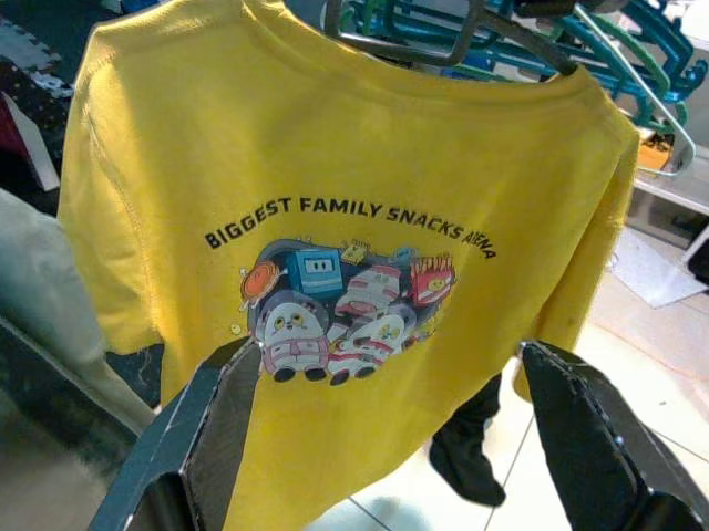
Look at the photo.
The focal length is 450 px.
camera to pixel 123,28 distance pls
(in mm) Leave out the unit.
241
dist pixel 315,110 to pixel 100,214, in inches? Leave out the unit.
5.8
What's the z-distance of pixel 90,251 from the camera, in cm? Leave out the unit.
28.4
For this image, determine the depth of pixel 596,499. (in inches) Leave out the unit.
3.1
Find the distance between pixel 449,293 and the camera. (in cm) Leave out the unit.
42.2
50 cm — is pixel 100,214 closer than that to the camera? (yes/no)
yes
